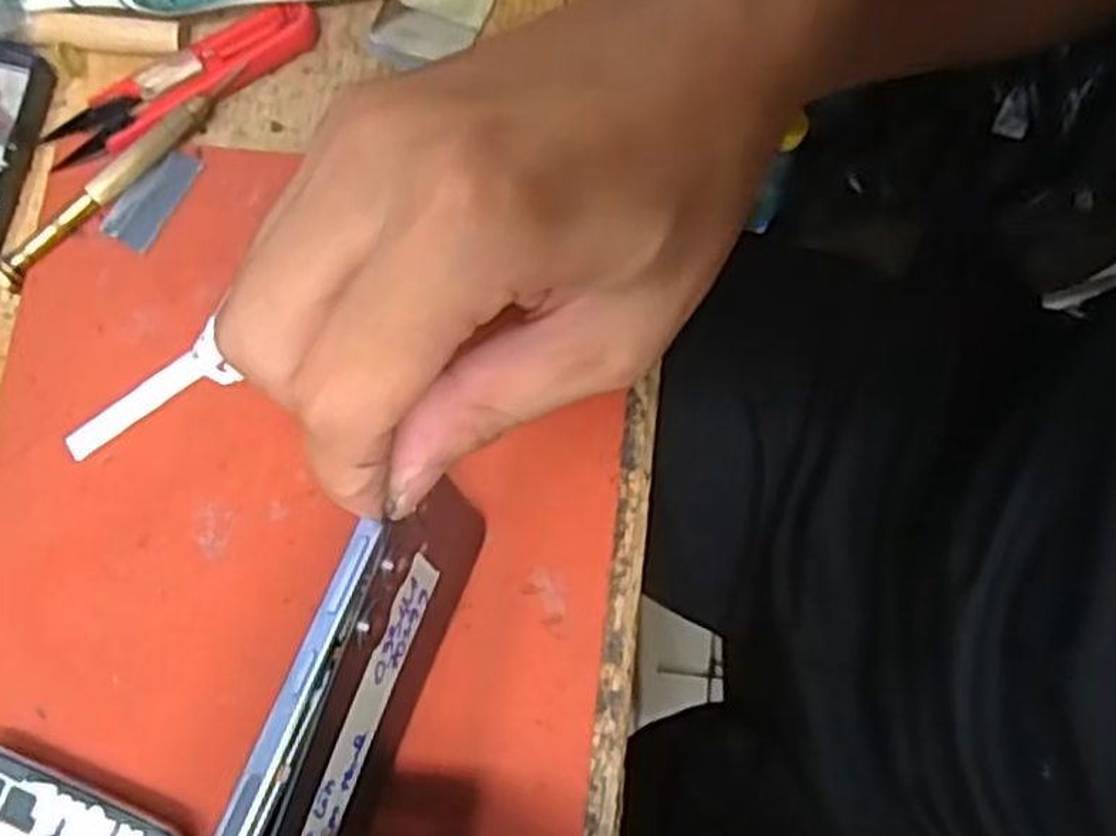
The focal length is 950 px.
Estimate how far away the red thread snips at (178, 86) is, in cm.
32.5
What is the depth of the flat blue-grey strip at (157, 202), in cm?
32.1
